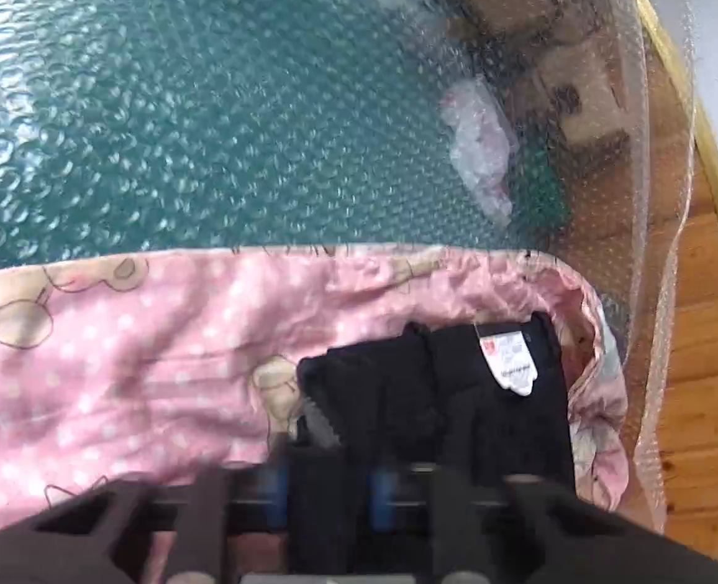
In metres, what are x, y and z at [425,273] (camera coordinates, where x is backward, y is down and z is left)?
(-0.276, -0.011, -0.039)

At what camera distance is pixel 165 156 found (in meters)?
0.171

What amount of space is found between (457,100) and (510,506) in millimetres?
346

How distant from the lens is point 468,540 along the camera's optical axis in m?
0.068

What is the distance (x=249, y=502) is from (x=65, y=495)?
6.6 centimetres

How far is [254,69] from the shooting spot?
0.723 feet

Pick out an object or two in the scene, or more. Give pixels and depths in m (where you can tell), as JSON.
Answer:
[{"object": "dark navy woven garment", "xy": [451, 392], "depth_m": 0.203}, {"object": "white label", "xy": [510, 362]}, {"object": "pink bear-print quilt", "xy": [77, 364], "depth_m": 0.121}]

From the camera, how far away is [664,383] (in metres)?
0.415

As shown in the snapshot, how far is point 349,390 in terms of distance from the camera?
0.162 metres

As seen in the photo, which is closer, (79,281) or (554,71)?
(79,281)

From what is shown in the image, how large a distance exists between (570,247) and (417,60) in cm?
24.8

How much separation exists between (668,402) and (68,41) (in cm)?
60.3

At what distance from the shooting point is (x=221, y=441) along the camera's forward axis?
151 mm

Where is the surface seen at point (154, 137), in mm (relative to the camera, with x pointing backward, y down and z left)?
(-169, -64, 81)

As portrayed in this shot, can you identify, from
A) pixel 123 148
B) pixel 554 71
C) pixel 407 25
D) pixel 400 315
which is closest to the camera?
pixel 123 148

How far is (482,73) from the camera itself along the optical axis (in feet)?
1.161

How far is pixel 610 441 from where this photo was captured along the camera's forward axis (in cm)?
46.1
